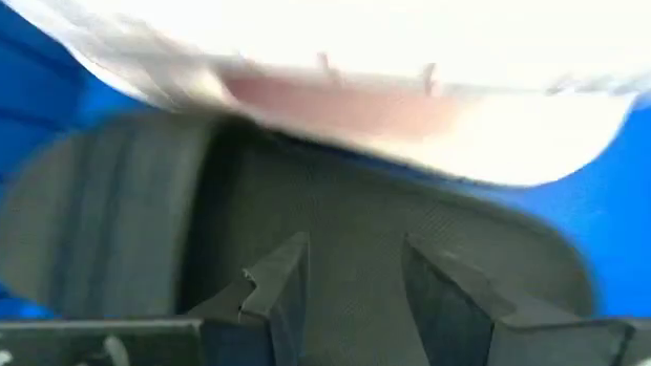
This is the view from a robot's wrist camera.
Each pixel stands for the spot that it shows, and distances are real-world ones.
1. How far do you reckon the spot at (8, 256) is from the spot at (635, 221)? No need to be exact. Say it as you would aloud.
twenty-nine centimetres
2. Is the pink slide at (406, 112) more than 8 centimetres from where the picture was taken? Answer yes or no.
yes
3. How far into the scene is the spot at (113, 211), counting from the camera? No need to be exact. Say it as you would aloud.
fifteen centimetres
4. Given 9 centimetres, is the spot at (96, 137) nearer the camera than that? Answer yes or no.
no
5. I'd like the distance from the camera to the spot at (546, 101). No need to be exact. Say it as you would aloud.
fifteen centimetres
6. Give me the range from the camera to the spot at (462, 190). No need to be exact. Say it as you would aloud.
sixteen centimetres
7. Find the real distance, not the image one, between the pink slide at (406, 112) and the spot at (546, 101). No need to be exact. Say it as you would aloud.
six centimetres
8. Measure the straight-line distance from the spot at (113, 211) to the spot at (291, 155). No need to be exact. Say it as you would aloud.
eight centimetres
